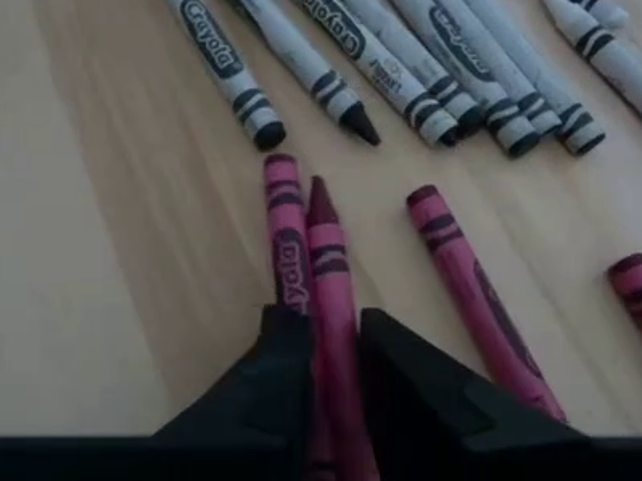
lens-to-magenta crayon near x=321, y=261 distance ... 11.3cm.
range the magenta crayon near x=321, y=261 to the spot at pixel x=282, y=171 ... 2.4cm.
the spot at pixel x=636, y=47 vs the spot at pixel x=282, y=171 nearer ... The spot at pixel x=282, y=171.
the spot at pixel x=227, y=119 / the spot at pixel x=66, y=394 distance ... 7.5cm.
